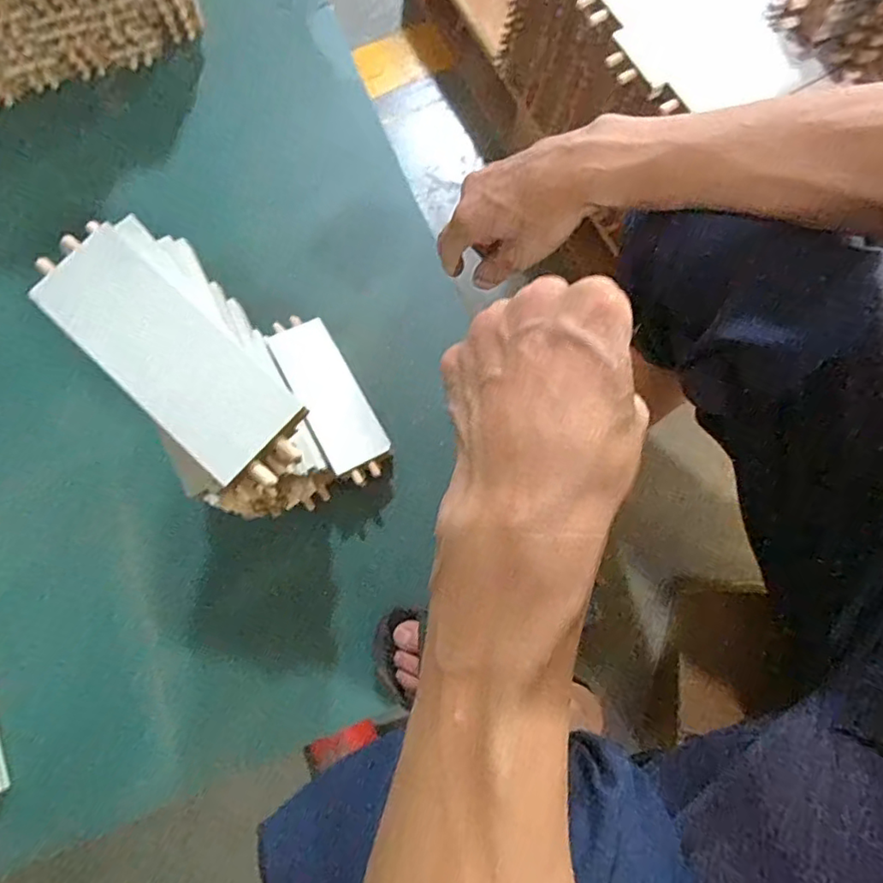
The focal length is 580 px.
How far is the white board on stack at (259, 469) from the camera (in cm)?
34.7
